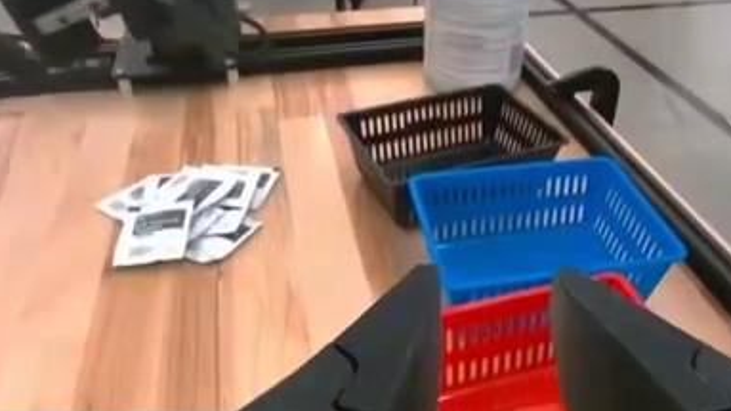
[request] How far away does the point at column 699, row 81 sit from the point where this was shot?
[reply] 241.3 centimetres.
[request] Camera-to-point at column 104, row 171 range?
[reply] 54.6 centimetres.
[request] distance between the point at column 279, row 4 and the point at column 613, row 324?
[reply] 322.5 centimetres.
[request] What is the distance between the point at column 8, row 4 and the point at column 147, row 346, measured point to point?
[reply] 22.4 centimetres.
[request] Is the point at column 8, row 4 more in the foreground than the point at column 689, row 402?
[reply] No.
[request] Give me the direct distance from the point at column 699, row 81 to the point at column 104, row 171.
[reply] 251.1 centimetres.
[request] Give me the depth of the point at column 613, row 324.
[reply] 7.9 centimetres.
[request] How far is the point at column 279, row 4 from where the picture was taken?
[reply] 310.6 centimetres.
